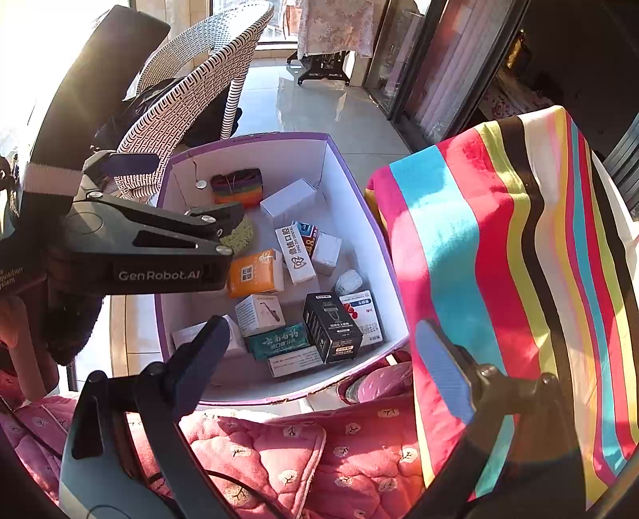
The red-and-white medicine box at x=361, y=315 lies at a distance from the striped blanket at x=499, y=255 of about 6.9 inches.
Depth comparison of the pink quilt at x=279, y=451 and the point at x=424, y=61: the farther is the point at x=424, y=61.
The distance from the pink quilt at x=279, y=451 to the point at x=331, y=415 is 2.9 inches.
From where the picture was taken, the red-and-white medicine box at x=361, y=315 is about 11.3 inches away.
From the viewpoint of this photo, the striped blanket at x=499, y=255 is 8.6 inches away.
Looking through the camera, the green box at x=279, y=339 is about 10.6 inches away.
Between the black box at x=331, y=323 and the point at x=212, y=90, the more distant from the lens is the point at x=212, y=90.
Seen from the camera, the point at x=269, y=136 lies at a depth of 12.4 inches.
